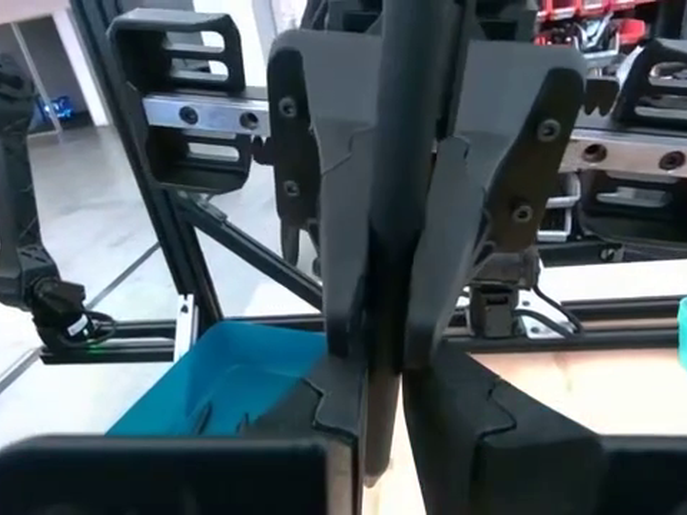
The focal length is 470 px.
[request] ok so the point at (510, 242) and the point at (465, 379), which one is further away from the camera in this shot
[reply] The point at (510, 242)
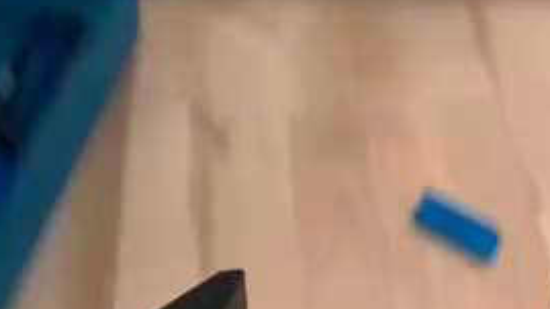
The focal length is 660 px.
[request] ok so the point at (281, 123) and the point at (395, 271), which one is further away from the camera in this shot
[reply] The point at (281, 123)
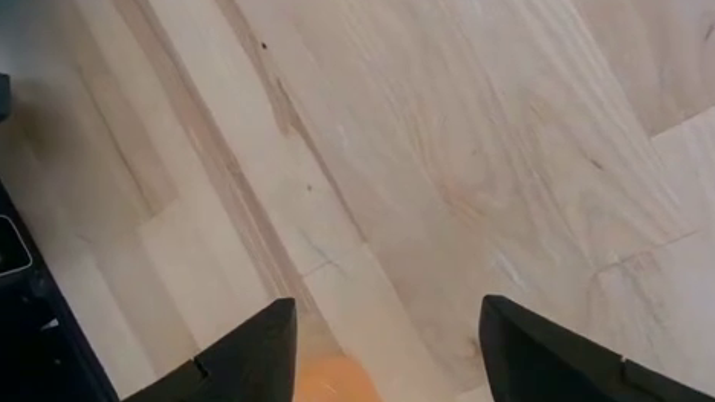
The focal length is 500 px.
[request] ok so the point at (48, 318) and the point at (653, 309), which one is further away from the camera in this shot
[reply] The point at (48, 318)
